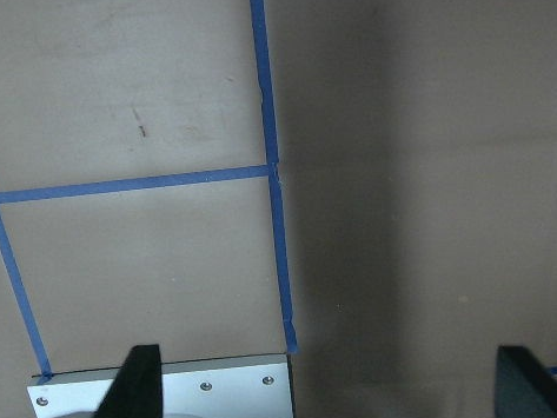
**Question:** What's the front-to-back distance from the surface at x=309, y=86 to the surface at x=78, y=343, relative to the camera? In millimeters, please.
**Answer:** 94 mm

**Question:** What's the distance from my viewpoint to the surface at x=134, y=293? In millimeters, please.
**Answer:** 497 mm

**Question:** From this vantage point, how far off is the surface at x=111, y=372? In millimeters, please.
**Answer:** 531 mm

**Question:** For this image, determine the depth of the surface at x=95, y=225. In millimeters, please.
**Answer:** 468 mm

**Question:** How far is the surface at x=111, y=372 to the surface at x=226, y=230? In millimeters, please.
**Answer:** 190 mm

**Question:** What distance is there between the surface at x=95, y=225 and the surface at x=134, y=293? In millimeters, please.
**Answer:** 74 mm

**Question:** what depth is the surface at x=186, y=147 at
In millimeters, please.
**Answer:** 441 mm

